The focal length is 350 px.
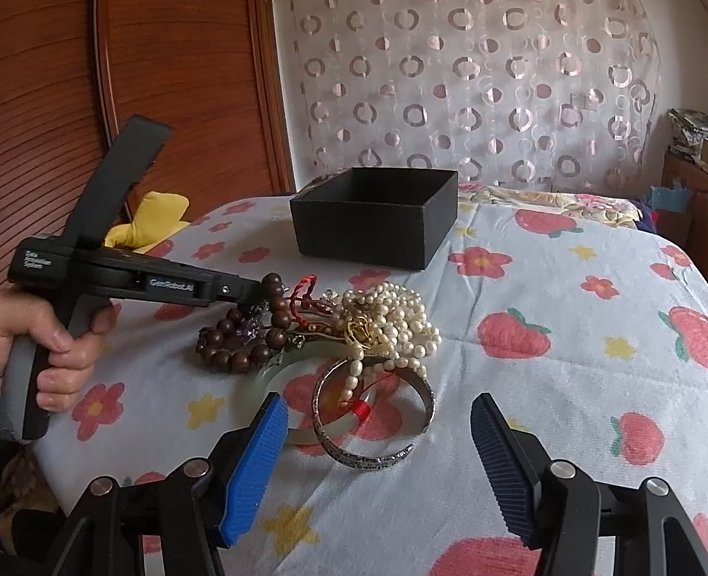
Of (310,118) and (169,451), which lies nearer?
(169,451)

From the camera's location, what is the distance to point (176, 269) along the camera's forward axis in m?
0.166

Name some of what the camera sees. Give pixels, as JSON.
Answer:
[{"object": "pearl necklace", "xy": [398, 316]}, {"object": "silver bangle", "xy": [375, 423]}]

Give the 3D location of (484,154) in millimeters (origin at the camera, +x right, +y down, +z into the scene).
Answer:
(776, -827, 1902)

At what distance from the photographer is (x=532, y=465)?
6.9cm

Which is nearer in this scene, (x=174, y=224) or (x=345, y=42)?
(x=174, y=224)

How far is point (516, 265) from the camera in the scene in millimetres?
279

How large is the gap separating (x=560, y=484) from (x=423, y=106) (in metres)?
2.191

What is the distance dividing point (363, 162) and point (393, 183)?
198.7 cm

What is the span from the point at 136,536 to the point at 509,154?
2216 mm

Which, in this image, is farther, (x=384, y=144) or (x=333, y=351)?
(x=384, y=144)

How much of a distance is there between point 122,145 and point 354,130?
221.5cm

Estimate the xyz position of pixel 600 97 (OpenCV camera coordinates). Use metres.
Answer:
(1.361, -1.128, 1.382)

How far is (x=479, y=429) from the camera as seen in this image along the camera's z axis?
0.097m

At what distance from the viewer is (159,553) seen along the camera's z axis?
10.6 centimetres

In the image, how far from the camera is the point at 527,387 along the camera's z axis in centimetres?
16.9

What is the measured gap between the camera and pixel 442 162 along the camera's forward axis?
2.035m

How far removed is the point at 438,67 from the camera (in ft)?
5.637
